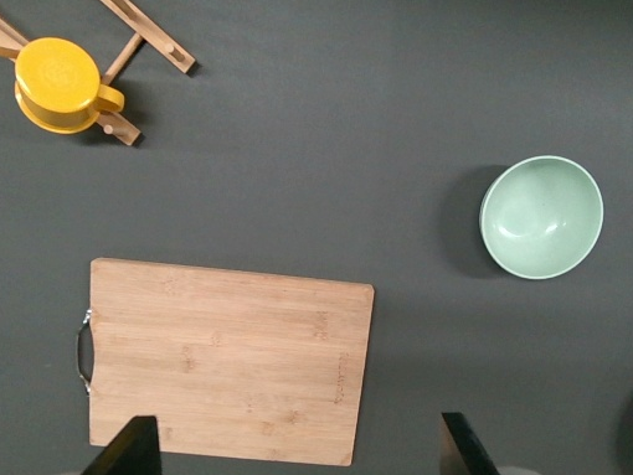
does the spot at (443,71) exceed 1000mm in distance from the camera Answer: No.
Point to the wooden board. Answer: (228,360)
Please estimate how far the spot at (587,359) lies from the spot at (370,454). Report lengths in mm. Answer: 307mm.
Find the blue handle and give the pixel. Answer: I can't find the blue handle in this picture.
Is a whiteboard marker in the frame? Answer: No.
